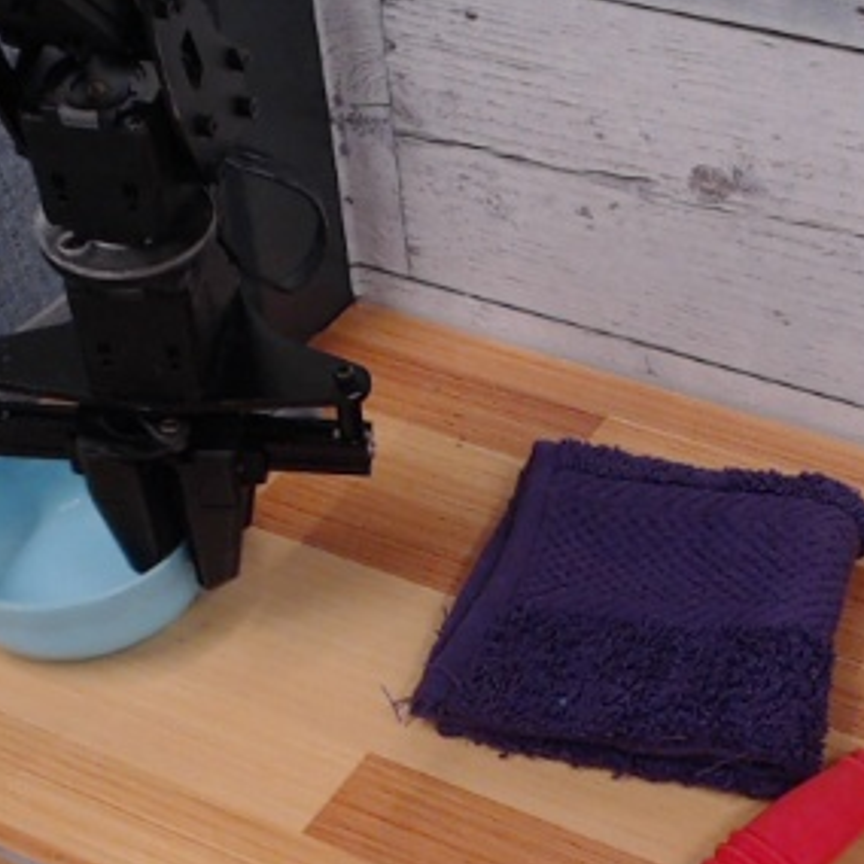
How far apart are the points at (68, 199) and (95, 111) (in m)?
0.02
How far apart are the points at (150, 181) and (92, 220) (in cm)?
2.0
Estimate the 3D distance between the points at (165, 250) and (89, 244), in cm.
1.7
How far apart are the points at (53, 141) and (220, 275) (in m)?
0.07
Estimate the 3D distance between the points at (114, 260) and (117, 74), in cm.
3.9
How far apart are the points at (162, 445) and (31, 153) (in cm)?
9.1
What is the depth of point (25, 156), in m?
0.41
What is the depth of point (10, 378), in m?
0.45
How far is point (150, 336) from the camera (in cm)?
43.2
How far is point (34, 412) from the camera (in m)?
0.47
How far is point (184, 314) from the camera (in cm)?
42.6
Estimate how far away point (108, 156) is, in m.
0.39
